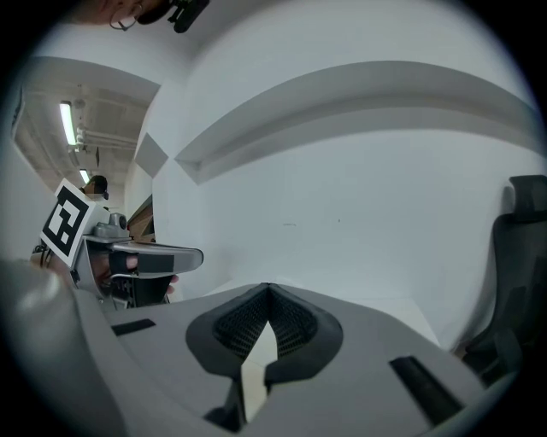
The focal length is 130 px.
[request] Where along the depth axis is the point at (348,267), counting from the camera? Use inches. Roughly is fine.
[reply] 15
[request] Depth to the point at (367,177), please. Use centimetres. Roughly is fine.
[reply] 34
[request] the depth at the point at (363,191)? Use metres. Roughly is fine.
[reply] 0.35
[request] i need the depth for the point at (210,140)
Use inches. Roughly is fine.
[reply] 21
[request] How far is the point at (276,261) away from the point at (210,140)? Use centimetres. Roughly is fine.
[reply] 64
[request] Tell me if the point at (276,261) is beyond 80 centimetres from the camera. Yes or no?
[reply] No.
